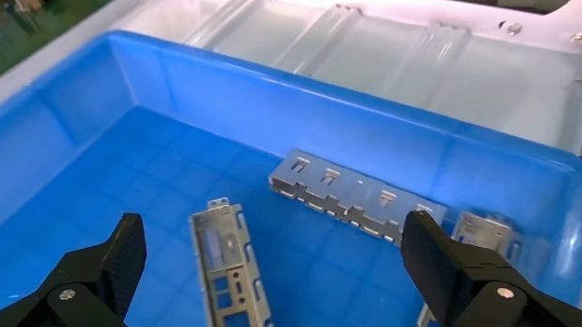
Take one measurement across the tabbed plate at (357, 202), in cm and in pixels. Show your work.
Physical size ≈ 3.6 cm
Opposite edges: (347, 223), (366, 175)
Size in pixels = √((366 − 347)² + (223 − 175)²) = 52 px
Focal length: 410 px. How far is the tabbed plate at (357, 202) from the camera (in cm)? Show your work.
Depth = focal length × physical size ÷ size in pixels = 410 × 3.6 ÷ 52 = 28.4 cm
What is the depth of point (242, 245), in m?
0.25
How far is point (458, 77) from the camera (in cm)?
36.9
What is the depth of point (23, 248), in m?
0.30
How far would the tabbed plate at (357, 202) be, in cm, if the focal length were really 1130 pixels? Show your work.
Depth = focal length × physical size ÷ size in pixels = 1130 × 3.6 ÷ 52 = 78.2 cm
